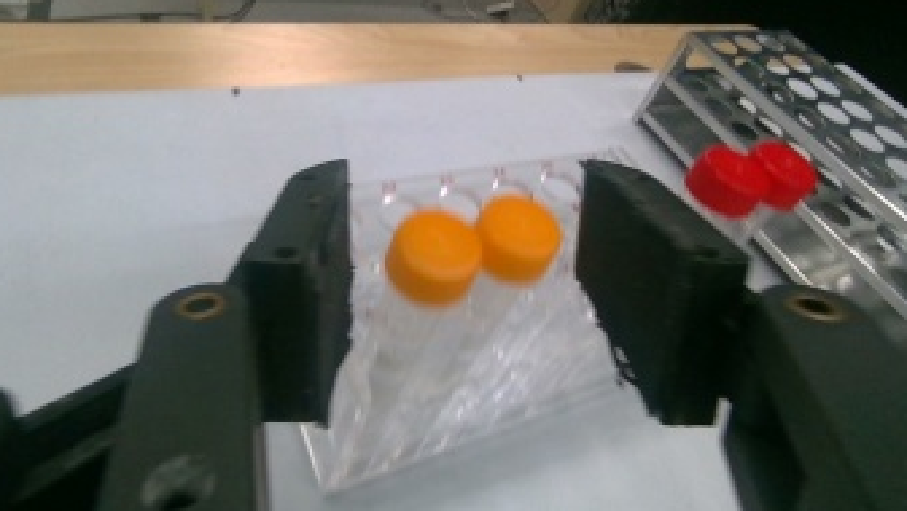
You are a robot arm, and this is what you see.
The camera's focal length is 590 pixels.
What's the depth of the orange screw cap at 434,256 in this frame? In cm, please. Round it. That's 13cm.
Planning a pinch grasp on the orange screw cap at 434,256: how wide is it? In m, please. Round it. About 0.02m, judging by the image.
